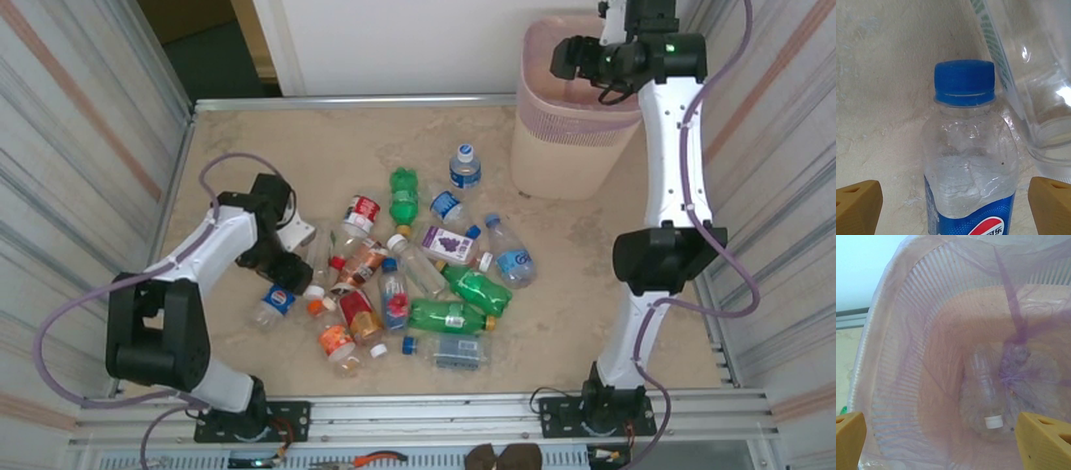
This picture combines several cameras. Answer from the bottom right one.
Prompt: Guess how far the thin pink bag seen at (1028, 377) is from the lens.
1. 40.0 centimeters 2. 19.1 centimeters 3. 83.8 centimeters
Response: 1. 40.0 centimeters

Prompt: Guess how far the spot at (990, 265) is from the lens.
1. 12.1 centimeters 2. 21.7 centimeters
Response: 2. 21.7 centimeters

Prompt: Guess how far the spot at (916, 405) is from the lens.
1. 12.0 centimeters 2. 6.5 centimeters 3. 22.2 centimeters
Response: 3. 22.2 centimeters

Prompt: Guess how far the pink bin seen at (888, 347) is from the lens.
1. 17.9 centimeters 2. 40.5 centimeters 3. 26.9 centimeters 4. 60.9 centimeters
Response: 1. 17.9 centimeters

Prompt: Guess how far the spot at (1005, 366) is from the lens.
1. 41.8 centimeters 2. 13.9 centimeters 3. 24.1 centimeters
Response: 1. 41.8 centimeters

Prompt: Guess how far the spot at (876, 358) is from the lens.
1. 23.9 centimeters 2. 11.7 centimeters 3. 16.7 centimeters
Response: 3. 16.7 centimeters

